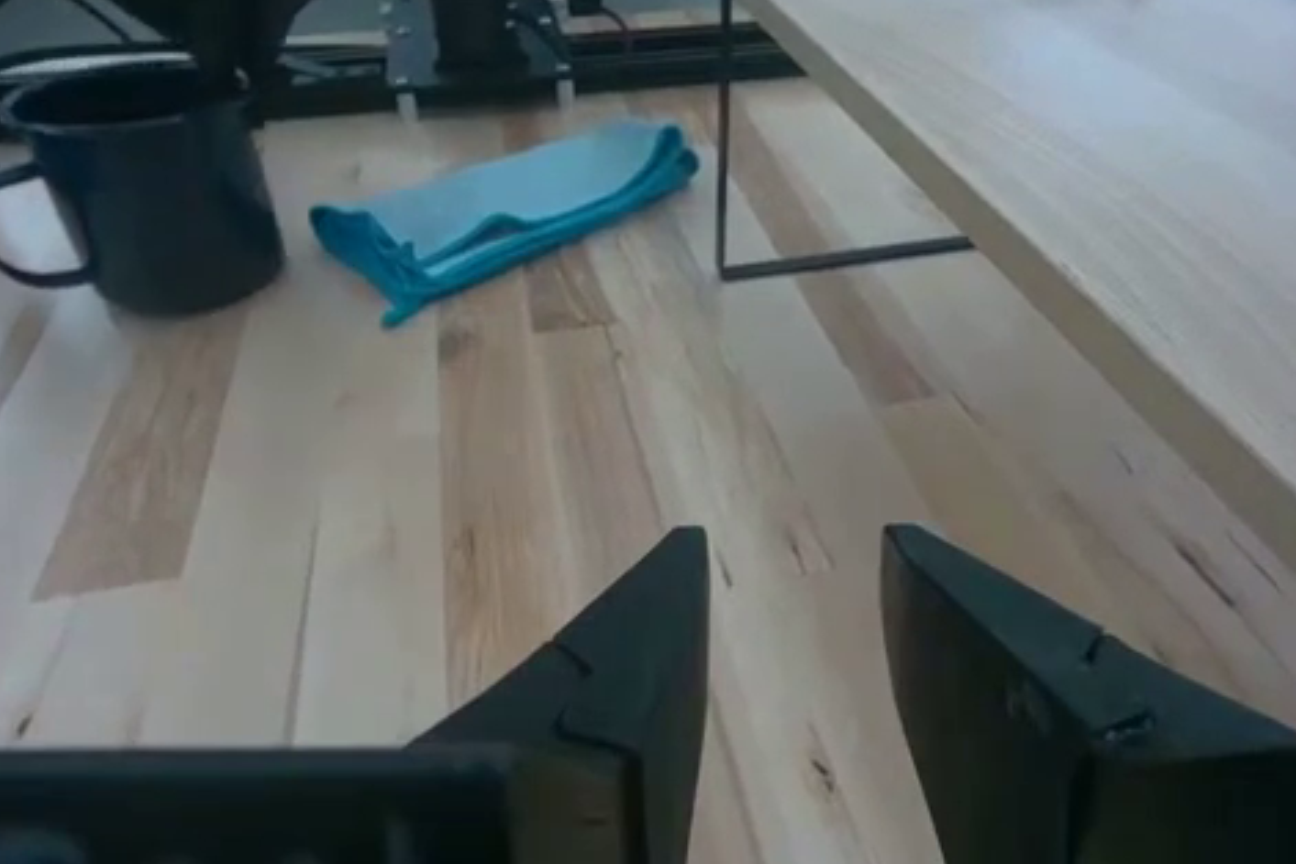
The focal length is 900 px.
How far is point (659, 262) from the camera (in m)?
0.46
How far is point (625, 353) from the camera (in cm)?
40.0
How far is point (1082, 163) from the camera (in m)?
0.22
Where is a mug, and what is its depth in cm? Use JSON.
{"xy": [127, 180], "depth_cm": 37.7}
